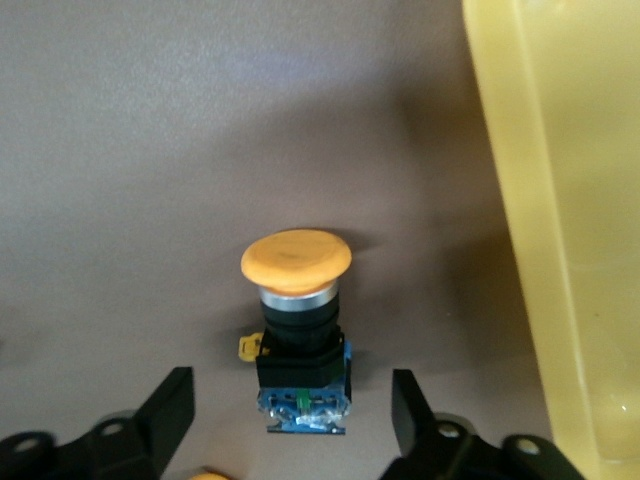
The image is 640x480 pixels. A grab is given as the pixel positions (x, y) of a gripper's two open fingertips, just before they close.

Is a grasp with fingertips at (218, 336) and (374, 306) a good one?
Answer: Yes

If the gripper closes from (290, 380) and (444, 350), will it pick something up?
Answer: No

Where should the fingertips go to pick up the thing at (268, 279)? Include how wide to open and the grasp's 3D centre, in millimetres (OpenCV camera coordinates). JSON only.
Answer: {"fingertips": [[219, 324], [371, 325]], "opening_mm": 65, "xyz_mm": [-12, 35, 163]}

